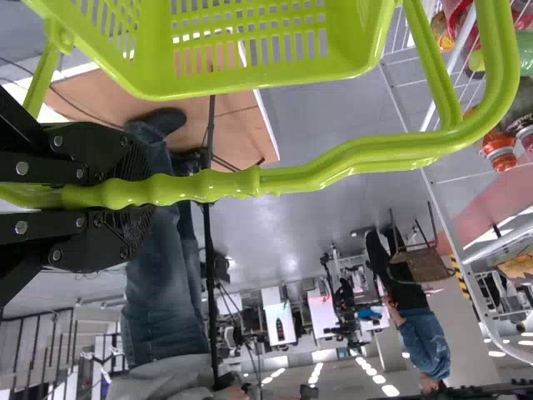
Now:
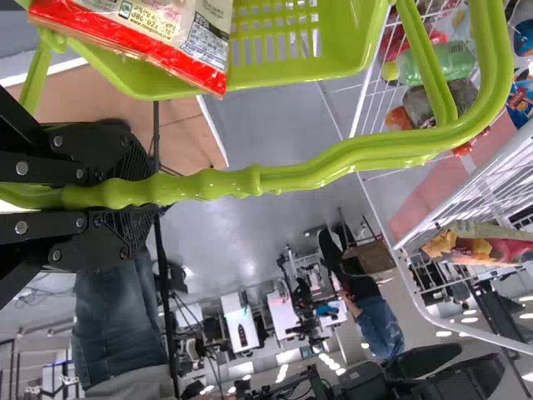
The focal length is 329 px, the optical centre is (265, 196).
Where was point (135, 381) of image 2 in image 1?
[176, 366]
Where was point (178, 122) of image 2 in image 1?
[233, 113]
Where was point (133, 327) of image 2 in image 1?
[177, 312]
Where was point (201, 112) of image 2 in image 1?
[256, 104]
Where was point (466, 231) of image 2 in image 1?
out of view
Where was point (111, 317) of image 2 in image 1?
[157, 302]
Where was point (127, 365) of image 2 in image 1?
[170, 350]
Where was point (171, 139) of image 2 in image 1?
[224, 130]
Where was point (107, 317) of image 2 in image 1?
[153, 301]
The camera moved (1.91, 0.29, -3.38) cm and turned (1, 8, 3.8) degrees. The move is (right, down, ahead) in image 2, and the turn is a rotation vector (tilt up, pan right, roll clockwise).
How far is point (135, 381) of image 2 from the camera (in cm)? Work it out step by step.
Same point in image 1: (176, 366)
Lens distortion: small
With the camera's turn undone = (176, 366) rotated by (-1, -8, -3.8) degrees = (136, 389)
Shift in y = 389 − 381 = 8 px, too small to triangulate
Estimated depth ≈ 96.0 cm
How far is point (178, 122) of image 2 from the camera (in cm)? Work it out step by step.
Same point in image 1: (233, 113)
Lens distortion: small
With the camera's turn undone = (233, 113) rotated by (-1, -8, -3.8) degrees = (181, 121)
Shift in x = 181 − 178 = 3 px, too small to triangulate
Estimated depth ≈ 142.7 cm
